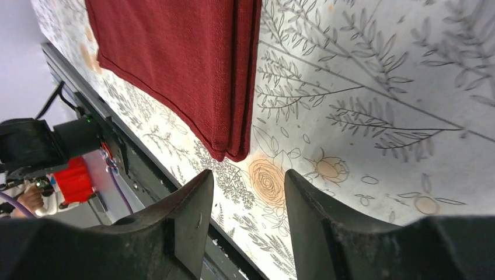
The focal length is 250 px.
The lateral offset of the cloth @ 177,45 from the gripper fingertips is 53 mm left.
